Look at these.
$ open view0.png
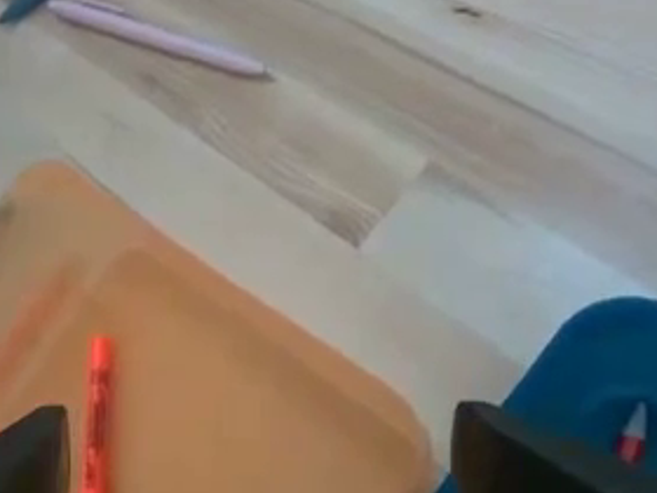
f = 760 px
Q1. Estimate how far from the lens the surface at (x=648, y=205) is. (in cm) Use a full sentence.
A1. The z-distance from the camera to the surface at (x=648, y=205) is 27.7 centimeters.

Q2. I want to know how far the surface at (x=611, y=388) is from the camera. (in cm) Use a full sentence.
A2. In camera coordinates, the surface at (x=611, y=388) has a depth of 23.7 centimeters.

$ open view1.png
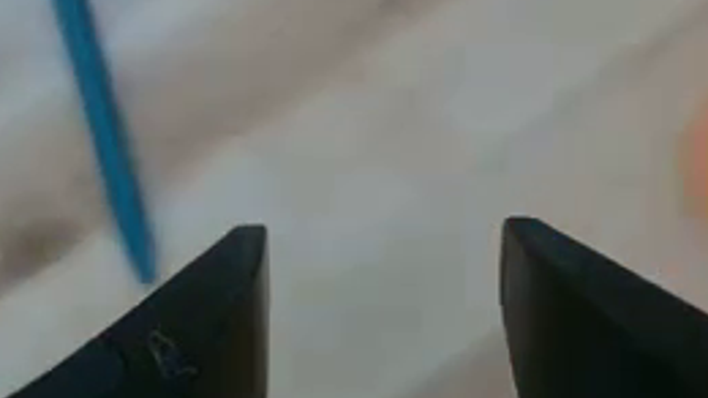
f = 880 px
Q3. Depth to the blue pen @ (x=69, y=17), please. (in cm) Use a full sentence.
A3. From where the picture was taken, the blue pen @ (x=69, y=17) is about 23.4 centimeters away.

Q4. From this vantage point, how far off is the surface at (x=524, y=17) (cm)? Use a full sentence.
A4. From the viewpoint of this photo, the surface at (x=524, y=17) is 25.7 centimeters away.

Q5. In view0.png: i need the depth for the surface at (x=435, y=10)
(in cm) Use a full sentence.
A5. The camera is separated from the surface at (x=435, y=10) by 33.0 centimeters.

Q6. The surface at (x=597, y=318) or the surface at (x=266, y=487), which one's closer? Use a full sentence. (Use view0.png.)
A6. When the surface at (x=266, y=487) and the surface at (x=597, y=318) are compared by distance to the camera, the closer is the surface at (x=597, y=318).

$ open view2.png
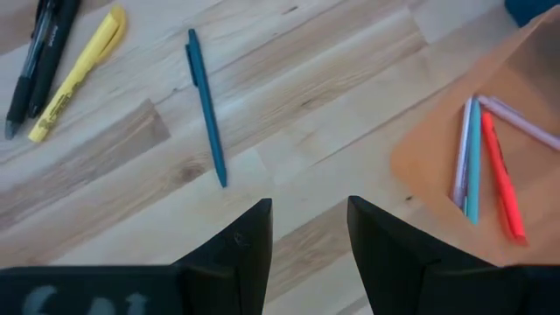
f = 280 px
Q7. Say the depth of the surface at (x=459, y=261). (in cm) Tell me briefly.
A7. The surface at (x=459, y=261) sits 5.9 centimeters from the camera.

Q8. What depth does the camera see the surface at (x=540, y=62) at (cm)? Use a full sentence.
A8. As far as I can tell, the surface at (x=540, y=62) is 29.1 centimeters from the camera.

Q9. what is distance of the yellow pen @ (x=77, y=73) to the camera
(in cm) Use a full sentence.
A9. In this image, the depth of the yellow pen @ (x=77, y=73) is roughly 24.2 centimeters.

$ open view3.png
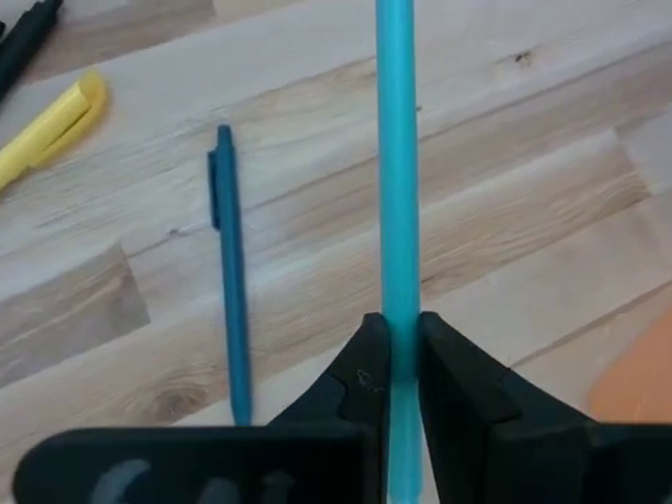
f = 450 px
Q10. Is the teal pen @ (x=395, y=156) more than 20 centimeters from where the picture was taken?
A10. No.

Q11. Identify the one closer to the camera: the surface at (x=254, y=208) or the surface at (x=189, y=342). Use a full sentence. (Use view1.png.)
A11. The surface at (x=254, y=208) and the surface at (x=189, y=342) differ in depth, and the closer of them is the surface at (x=189, y=342).

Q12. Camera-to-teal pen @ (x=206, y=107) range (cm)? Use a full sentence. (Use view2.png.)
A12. The camera is separated from the teal pen @ (x=206, y=107) by 25.8 centimeters.

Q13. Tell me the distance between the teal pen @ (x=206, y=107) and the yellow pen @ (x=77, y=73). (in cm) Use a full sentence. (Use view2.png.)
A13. The 3D distance between the teal pen @ (x=206, y=107) and the yellow pen @ (x=77, y=73) comes to 11.3 centimeters.

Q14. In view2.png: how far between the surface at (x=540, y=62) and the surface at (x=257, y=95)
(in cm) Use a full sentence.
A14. Measured in 3D, the distance from the surface at (x=540, y=62) to the surface at (x=257, y=95) is 29.5 centimeters.

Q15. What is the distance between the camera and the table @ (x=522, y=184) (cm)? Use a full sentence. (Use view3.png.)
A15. The camera sees the table @ (x=522, y=184) at a depth of 23.5 centimeters.

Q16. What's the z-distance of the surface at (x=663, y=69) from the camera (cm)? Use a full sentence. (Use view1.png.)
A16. In camera coordinates, the surface at (x=663, y=69) has a depth of 26.6 centimeters.

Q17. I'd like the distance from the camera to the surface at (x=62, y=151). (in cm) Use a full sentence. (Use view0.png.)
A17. Seen from the camera, the surface at (x=62, y=151) lies at a depth of 36.7 centimeters.

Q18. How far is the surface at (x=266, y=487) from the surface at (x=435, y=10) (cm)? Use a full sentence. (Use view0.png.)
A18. The vector from the surface at (x=266, y=487) to the surface at (x=435, y=10) has a length of 20.2 centimeters.

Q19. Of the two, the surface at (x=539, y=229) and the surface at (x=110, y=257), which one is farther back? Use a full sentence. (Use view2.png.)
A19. Seen from the camera, of the surface at (x=539, y=229) and the surface at (x=110, y=257) the further one is the surface at (x=539, y=229).

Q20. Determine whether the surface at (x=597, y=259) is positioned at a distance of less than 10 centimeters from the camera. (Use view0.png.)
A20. No.

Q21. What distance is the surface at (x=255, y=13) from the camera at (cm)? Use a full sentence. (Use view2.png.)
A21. Measured from the camera, the surface at (x=255, y=13) is 26.5 centimeters away.

